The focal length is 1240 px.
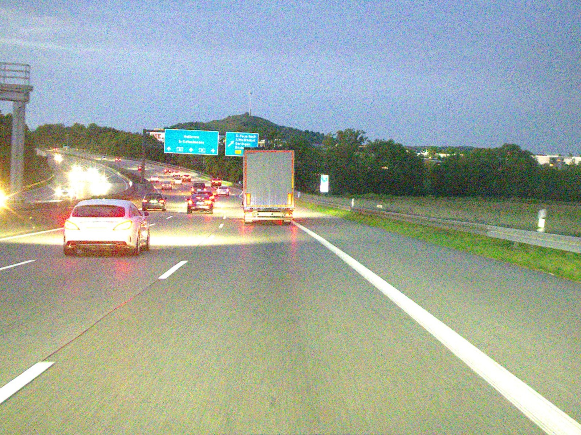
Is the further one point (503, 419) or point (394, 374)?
point (394, 374)

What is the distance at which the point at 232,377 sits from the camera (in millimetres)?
10370

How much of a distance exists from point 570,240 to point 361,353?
15.2 metres

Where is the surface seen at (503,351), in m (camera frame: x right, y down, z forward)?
(2.10, 1.31, 12.26)

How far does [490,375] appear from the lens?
10481 mm

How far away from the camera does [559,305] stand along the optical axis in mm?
17435

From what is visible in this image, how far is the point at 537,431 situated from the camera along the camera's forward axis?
313 inches

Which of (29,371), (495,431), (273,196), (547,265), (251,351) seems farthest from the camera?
(273,196)

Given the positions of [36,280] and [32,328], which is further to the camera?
[36,280]

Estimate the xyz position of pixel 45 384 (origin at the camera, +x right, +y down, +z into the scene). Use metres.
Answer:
(-1.94, 1.32, 9.88)

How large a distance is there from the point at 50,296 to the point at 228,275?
5768 mm

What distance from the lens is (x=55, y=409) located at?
28.8ft

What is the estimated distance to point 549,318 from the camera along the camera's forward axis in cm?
1553

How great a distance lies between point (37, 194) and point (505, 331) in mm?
46642

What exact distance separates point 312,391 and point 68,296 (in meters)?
9.43

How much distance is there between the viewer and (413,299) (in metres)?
18.1

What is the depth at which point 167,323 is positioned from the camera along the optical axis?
14605mm

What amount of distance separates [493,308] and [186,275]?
8003mm

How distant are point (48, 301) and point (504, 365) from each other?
27.2 ft

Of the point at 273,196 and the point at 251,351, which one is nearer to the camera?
the point at 251,351

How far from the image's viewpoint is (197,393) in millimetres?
9610

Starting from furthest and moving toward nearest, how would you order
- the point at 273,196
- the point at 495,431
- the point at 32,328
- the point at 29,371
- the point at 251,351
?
the point at 273,196 → the point at 32,328 → the point at 251,351 → the point at 29,371 → the point at 495,431

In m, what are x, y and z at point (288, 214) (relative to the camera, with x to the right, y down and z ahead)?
(-0.08, -0.14, 61.61)
